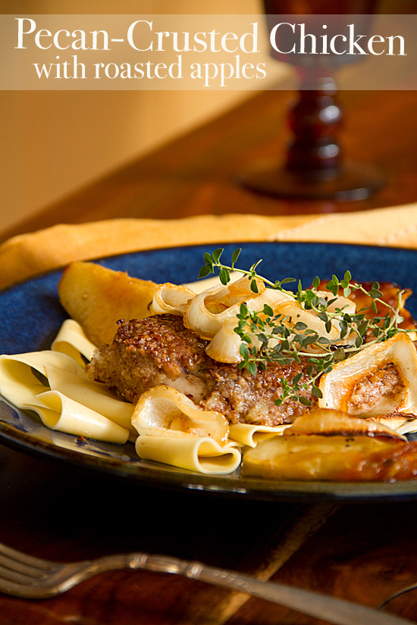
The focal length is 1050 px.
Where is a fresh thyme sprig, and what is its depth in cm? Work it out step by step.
Location: (299, 335)
Edge pixels: (199, 277), (406, 330)
Apparent size = sqrt((406 - 199)**2 + (330 - 277)**2) = 214 px
True size ~ 9.4 cm
Distance = focal length * true size / apparent size = 1050 * 9.4 / 214 = 46.1 cm
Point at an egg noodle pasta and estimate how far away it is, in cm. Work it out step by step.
Location: (189, 452)
Edge pixels: (135, 443), (239, 460)
Apparent size = sqrt((239 - 135)**2 + (460 - 443)**2) = 105 px
True size ~ 4.3 cm
Distance = focal length * true size / apparent size = 1050 * 4.3 / 105 = 43.0 cm
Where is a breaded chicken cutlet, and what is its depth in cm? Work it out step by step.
Location: (193, 371)
Edge pixels: (95, 351), (307, 407)
Apparent size = sqrt((307 - 95)**2 + (407 - 351)**2) = 219 px
True size ~ 9.6 cm
Distance = focal length * true size / apparent size = 1050 * 9.6 / 219 = 46.0 cm
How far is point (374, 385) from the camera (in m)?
0.472
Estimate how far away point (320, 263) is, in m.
0.629
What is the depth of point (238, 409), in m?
0.453
